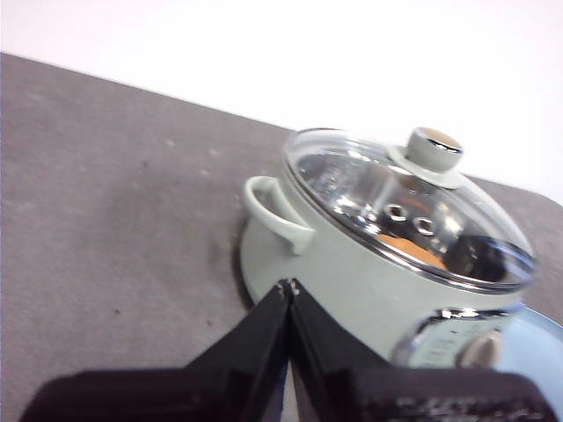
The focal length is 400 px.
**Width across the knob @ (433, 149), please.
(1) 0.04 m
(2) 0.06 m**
(1)

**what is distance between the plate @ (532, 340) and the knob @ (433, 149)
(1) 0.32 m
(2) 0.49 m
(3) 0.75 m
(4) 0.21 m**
(1)

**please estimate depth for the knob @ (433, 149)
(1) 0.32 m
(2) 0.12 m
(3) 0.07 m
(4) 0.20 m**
(1)

